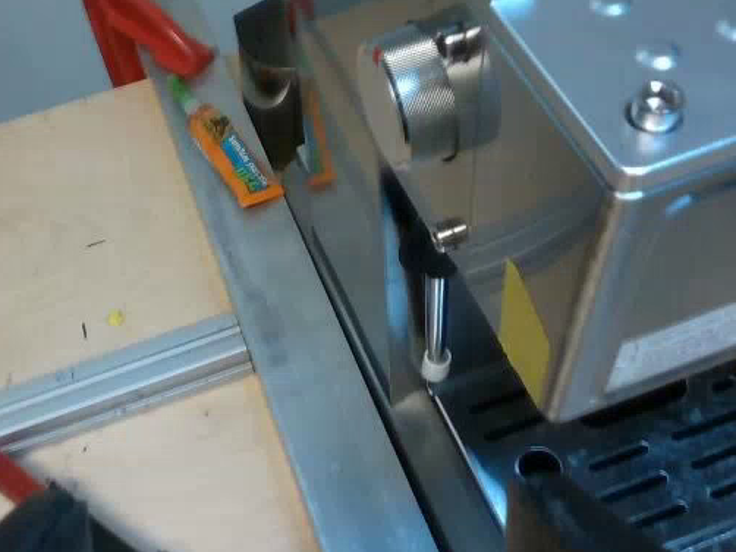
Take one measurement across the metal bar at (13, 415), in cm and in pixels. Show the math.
Physical size ≈ 3.5 cm
Endpoints: (5, 391), (25, 447)
Apparent size = √((25 − 5)² + (447 − 391)²) = 59 px
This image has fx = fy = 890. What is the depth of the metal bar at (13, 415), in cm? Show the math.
Depth = focal length × physical size ÷ apparent size = 890 × 3.5 ÷ 59 = 52.8 cm
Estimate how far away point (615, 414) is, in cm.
42.9
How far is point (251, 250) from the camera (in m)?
0.521
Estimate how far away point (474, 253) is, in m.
0.259
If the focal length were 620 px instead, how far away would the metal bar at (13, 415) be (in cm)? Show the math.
Depth = focal length × physical size ÷ apparent size = 620 × 3.5 ÷ 59 = 36.8 cm
